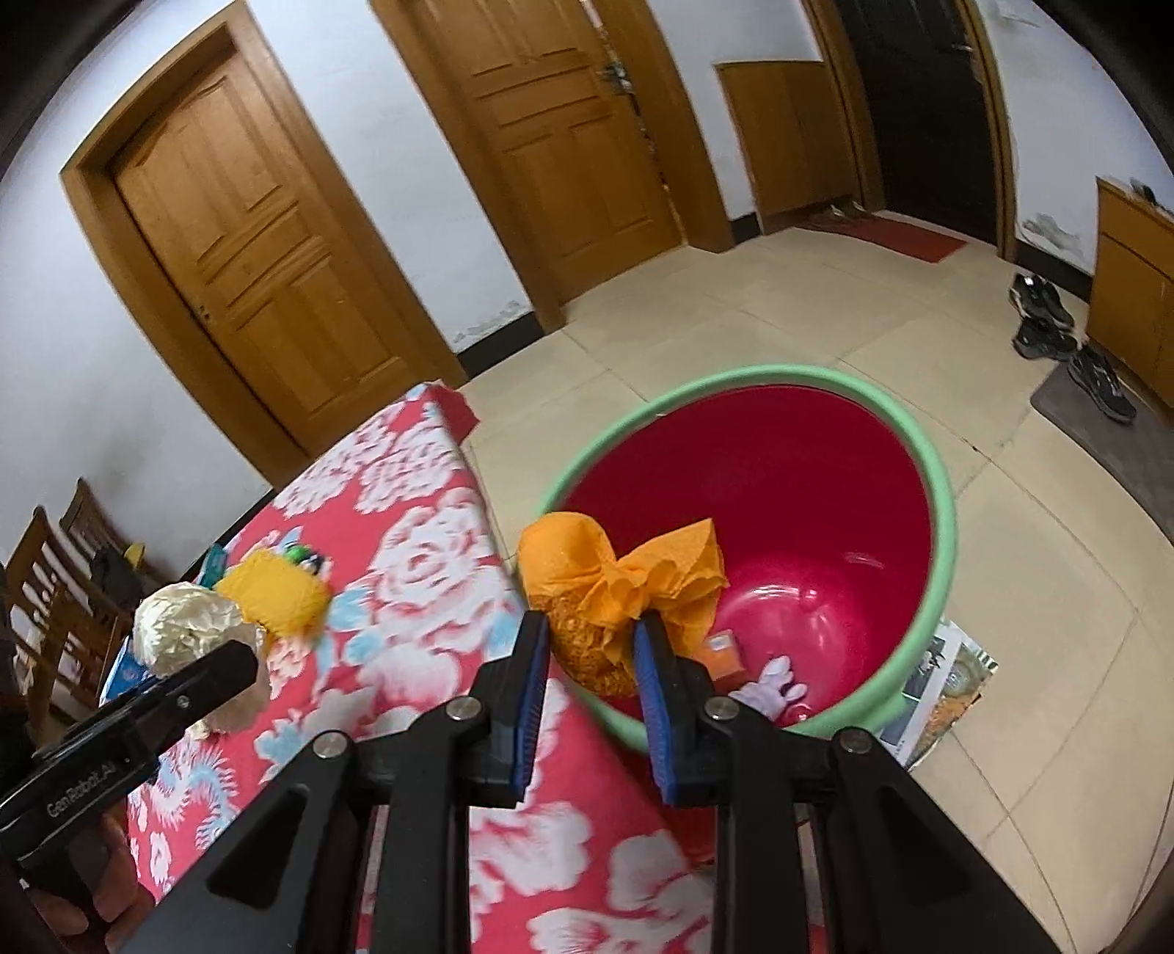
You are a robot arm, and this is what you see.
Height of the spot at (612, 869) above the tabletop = 0 mm
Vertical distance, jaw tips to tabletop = 45 mm
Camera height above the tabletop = 158 mm
